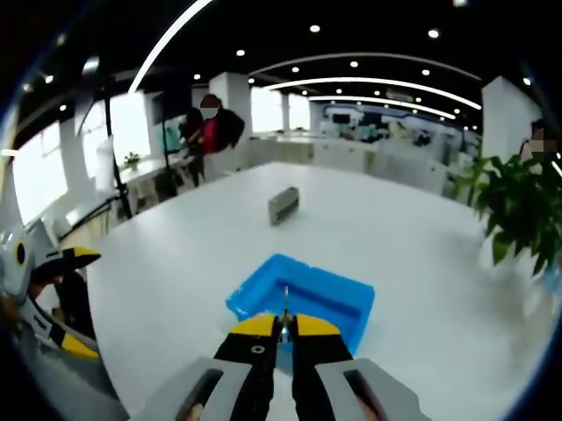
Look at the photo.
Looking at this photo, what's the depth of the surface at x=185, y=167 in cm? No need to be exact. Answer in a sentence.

That's 202 cm.

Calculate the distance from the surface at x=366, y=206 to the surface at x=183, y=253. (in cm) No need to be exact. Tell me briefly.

About 56 cm apart.

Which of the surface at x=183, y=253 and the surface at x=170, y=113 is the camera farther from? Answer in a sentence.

It's the surface at x=170, y=113.

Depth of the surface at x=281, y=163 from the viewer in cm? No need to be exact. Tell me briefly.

115 cm from the camera.

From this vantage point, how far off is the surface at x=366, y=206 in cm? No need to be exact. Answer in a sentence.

Its depth is about 58 cm.

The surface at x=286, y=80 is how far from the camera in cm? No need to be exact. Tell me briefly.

About 390 cm.

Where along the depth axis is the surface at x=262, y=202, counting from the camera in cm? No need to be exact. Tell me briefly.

Around 63 cm.

